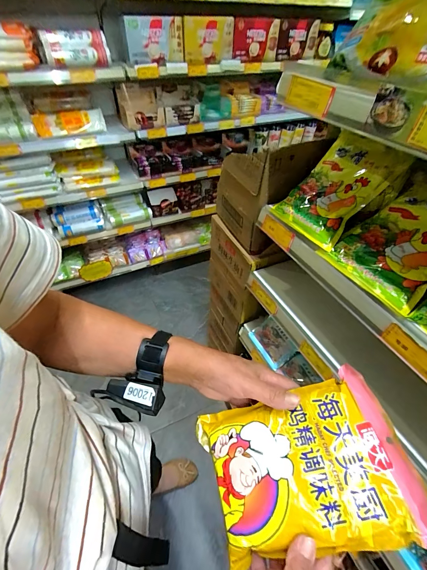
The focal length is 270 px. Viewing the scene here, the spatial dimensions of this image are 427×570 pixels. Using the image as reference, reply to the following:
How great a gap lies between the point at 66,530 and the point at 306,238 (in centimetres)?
52.1

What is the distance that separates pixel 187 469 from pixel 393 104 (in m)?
1.24

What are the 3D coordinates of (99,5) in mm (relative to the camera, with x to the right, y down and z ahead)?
(-558, -1367, 1343)

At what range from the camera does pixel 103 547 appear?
0.23m

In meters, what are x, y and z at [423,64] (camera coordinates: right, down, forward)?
(0.217, -0.228, 0.285)

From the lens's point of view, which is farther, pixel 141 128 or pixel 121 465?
pixel 141 128

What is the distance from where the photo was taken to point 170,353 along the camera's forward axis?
357 millimetres

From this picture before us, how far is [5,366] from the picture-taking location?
0.17m

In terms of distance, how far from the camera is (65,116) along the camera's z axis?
1.30 meters

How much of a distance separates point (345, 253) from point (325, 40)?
1.40 meters

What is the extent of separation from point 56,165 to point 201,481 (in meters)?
1.58

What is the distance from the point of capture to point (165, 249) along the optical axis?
1.83 m

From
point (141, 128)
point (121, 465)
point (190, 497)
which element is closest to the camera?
point (121, 465)

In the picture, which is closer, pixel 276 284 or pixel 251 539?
pixel 251 539

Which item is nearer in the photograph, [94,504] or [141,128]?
[94,504]

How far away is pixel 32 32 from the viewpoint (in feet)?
3.70

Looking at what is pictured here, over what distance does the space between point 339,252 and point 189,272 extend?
151.4cm

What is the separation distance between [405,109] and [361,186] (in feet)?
0.63

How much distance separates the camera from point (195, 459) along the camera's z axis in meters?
1.16

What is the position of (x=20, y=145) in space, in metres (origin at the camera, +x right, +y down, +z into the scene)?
(-0.856, -0.618, 1.219)

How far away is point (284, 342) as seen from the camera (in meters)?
0.82

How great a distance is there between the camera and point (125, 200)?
1.64 m

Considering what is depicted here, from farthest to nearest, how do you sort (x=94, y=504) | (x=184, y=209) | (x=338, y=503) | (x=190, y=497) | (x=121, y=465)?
1. (x=184, y=209)
2. (x=190, y=497)
3. (x=121, y=465)
4. (x=338, y=503)
5. (x=94, y=504)
